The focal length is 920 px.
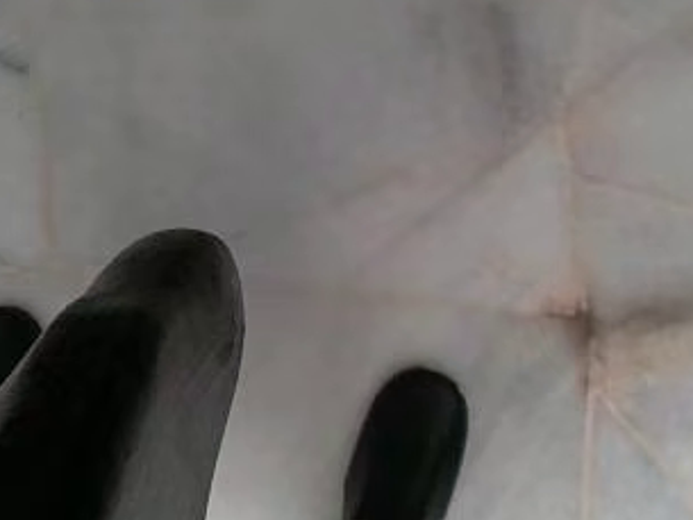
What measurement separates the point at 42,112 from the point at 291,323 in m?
0.246

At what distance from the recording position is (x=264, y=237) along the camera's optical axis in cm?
66.0

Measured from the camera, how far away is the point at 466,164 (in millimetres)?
646

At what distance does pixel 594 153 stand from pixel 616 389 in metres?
0.164

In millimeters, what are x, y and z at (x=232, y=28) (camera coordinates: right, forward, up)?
(-84, 668, 172)

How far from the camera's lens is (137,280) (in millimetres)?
83

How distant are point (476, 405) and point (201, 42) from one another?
0.329m

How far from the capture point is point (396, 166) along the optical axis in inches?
25.62

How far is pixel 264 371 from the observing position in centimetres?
65.8

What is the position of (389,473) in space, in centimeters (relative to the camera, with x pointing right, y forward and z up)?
(2.8, 60.8, -13.9)

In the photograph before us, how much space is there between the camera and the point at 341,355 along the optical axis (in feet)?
2.137

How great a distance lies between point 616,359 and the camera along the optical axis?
63.1 centimetres

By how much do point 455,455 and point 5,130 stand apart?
15.93 inches

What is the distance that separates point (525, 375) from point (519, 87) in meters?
0.203

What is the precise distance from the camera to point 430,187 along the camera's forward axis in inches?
25.49

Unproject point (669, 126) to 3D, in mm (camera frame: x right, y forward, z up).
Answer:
(226, 634, 94)

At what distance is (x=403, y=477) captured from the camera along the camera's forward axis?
60.5 cm
